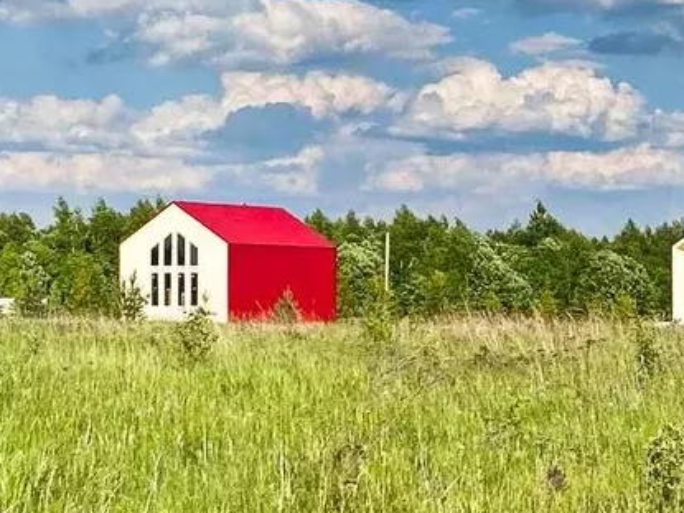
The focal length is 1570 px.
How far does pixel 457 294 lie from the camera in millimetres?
73420

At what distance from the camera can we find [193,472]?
11684mm

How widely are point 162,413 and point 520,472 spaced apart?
15.4 feet

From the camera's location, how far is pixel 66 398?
16108 mm

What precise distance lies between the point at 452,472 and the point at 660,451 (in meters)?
2.00

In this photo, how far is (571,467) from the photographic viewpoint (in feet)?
37.3

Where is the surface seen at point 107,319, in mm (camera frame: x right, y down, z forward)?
(-5127, 1389, 35762)

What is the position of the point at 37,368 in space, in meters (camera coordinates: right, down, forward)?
(-3.71, 1.38, 19.97)

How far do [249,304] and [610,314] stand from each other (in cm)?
3412

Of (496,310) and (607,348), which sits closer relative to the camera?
(607,348)

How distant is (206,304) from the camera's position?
6055cm

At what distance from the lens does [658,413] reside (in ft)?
47.2

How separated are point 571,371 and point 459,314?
11.4 m

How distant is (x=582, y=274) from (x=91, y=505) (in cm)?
6835

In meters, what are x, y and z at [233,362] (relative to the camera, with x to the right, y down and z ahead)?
(-1.41, 1.39, 21.05)

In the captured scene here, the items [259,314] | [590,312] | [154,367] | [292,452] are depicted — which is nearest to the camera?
[292,452]

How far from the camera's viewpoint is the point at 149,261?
62960 mm

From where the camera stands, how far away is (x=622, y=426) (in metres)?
13.6

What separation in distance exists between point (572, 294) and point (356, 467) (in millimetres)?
65166

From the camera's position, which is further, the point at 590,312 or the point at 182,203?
the point at 182,203

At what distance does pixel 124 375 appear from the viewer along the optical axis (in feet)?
61.7

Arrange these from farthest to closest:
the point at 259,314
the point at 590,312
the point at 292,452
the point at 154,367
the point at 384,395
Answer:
the point at 259,314, the point at 590,312, the point at 154,367, the point at 384,395, the point at 292,452
